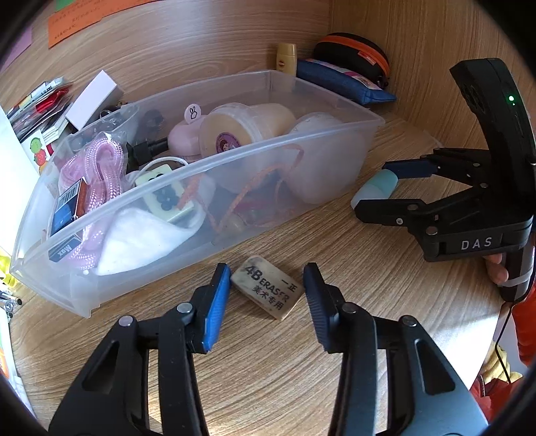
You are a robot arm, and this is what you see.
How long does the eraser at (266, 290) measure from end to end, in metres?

0.039 m

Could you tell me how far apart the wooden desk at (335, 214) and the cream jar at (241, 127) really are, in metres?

0.097 m

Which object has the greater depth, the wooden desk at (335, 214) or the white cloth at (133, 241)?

the wooden desk

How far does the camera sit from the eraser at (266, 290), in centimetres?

11.1 cm

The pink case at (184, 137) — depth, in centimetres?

16.0 cm

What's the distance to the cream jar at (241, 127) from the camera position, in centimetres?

12.1 cm

